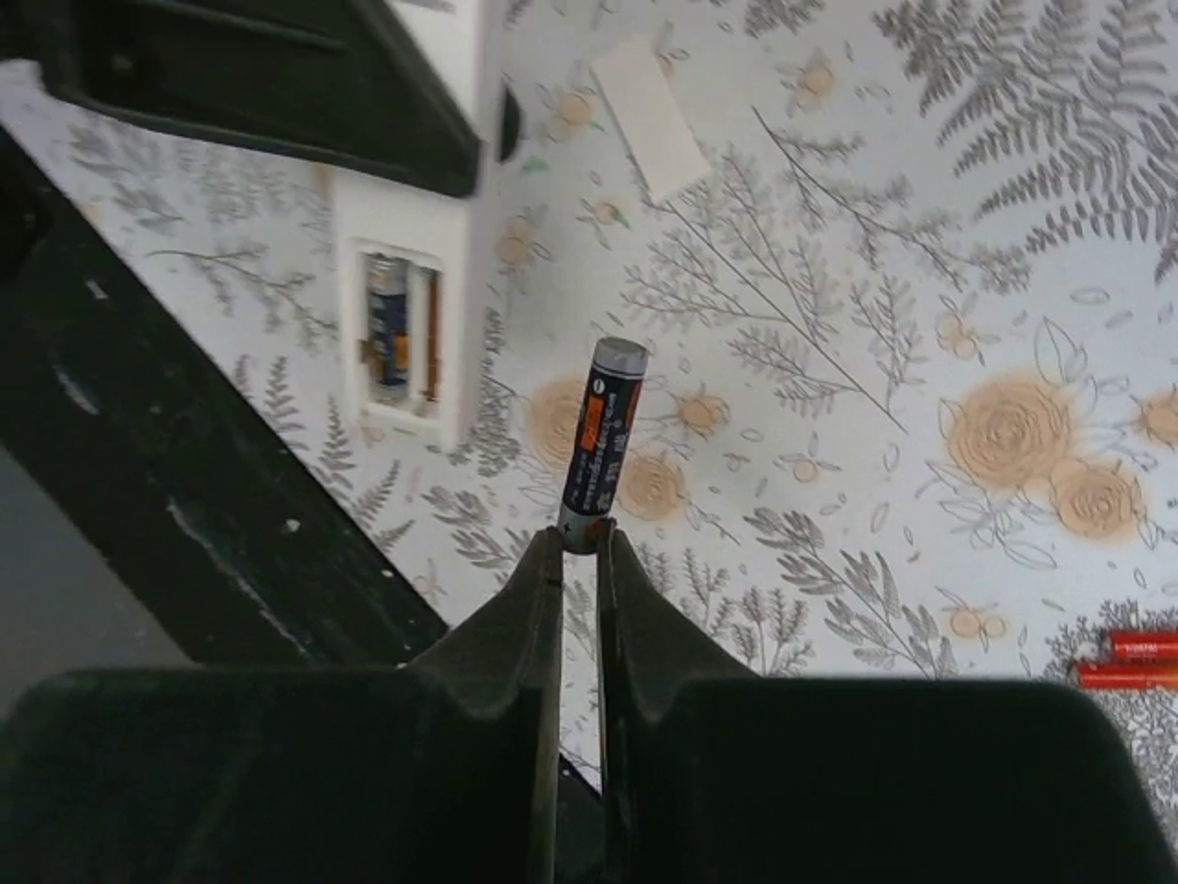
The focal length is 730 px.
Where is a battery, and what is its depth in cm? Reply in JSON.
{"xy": [619, 360], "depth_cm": 13.1}
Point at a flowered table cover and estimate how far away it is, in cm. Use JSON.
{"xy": [902, 468], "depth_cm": 28.5}
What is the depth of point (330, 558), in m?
0.344
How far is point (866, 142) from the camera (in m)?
0.270
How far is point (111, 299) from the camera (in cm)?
34.6
